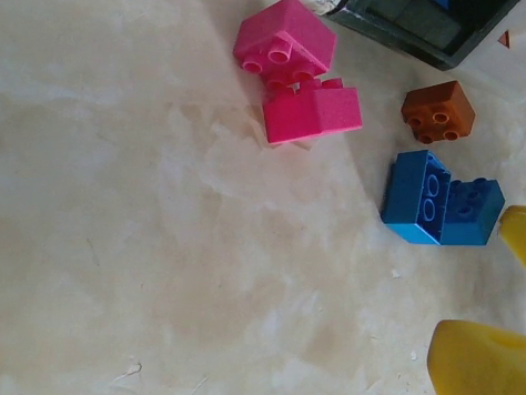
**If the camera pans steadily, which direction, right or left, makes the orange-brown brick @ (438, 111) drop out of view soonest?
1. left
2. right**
1

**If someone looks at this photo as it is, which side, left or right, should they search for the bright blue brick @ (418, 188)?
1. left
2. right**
2

